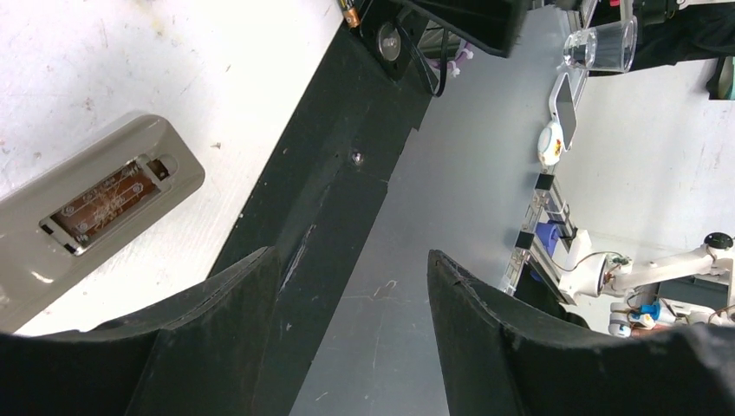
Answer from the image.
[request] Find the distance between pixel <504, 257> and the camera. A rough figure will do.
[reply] about 63 centimetres
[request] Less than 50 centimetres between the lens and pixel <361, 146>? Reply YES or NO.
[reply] YES
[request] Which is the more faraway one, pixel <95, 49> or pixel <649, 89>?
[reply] pixel <649, 89>
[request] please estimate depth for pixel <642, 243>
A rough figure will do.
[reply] about 185 centimetres
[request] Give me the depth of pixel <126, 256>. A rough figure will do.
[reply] about 22 centimetres
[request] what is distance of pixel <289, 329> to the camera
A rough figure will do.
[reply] about 31 centimetres
